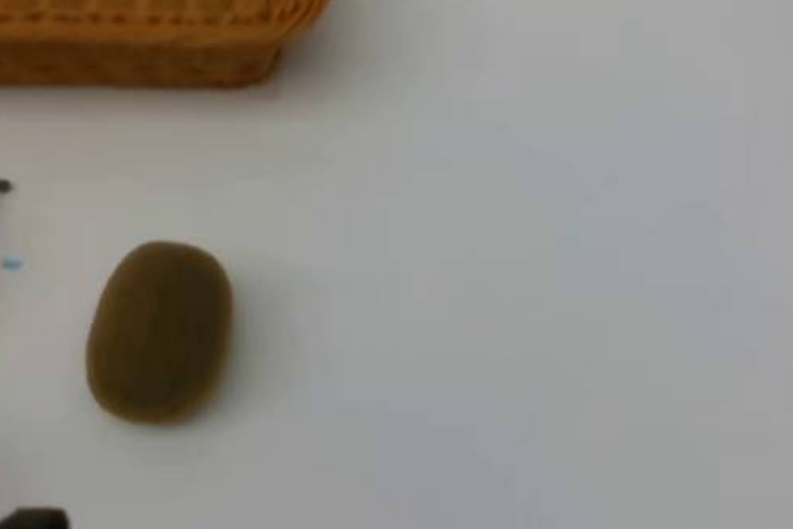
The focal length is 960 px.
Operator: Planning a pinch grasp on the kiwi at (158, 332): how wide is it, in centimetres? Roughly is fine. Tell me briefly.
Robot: Edge to edge, the kiwi at (158, 332) spans 6 centimetres.
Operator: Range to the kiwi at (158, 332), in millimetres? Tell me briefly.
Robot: The kiwi at (158, 332) has a depth from the camera of 391 millimetres.
